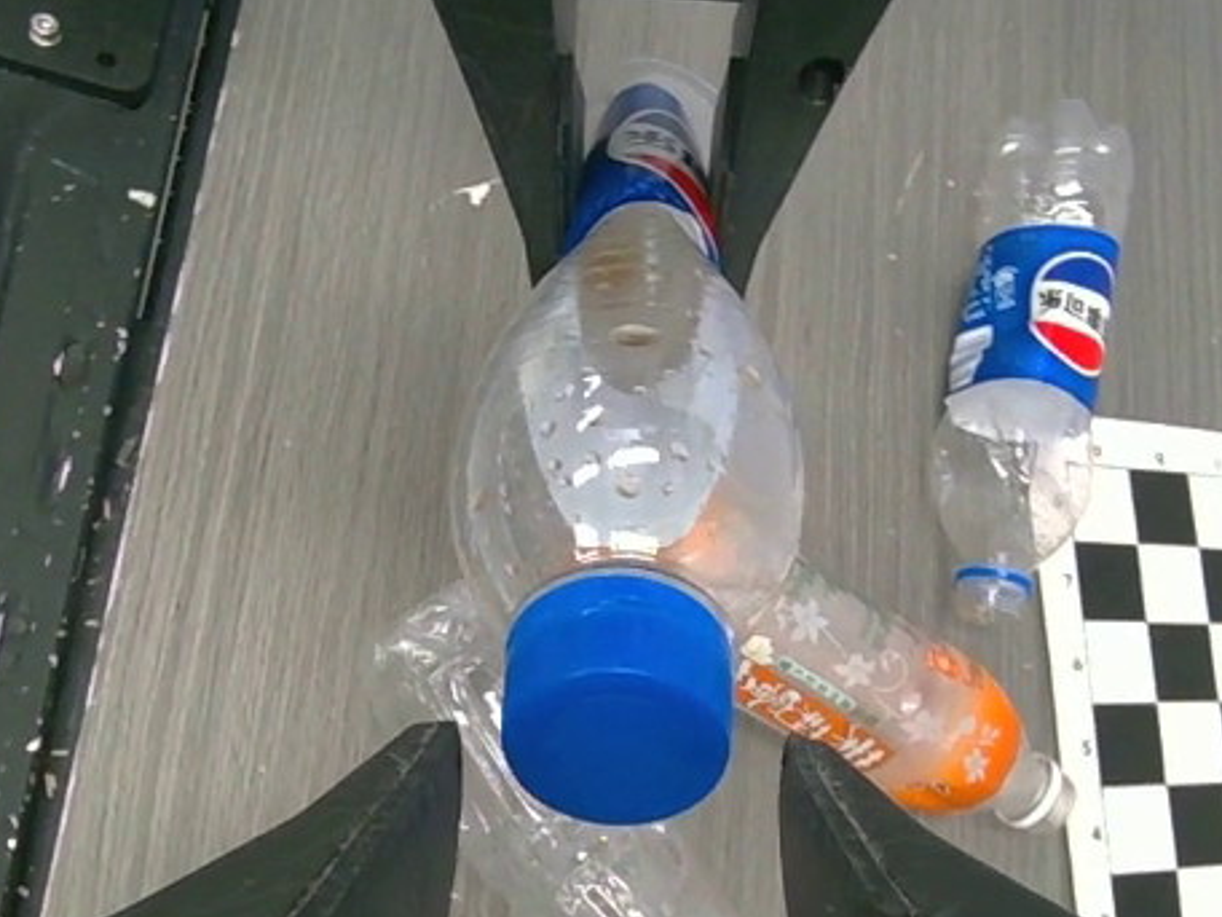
If a scanner read the photo column by column starting from the right, which would it reach first: the blue cap seen at (617, 647) or the Pepsi label seen at (1035, 315)?
the Pepsi label

In standard image coordinates, is the x value of the Pepsi label seen at (1035, 315) greater than half the image width?
yes

A robot must accept the correct claim about distance to the camera. Which does it accept: the blue cap seen at (617, 647) is nearer or the Pepsi label seen at (1035, 315) is nearer?
the blue cap is nearer

Would a camera move just long enough to touch the blue cap seen at (617, 647) be too short to touch the Pepsi label seen at (1035, 315)?
yes

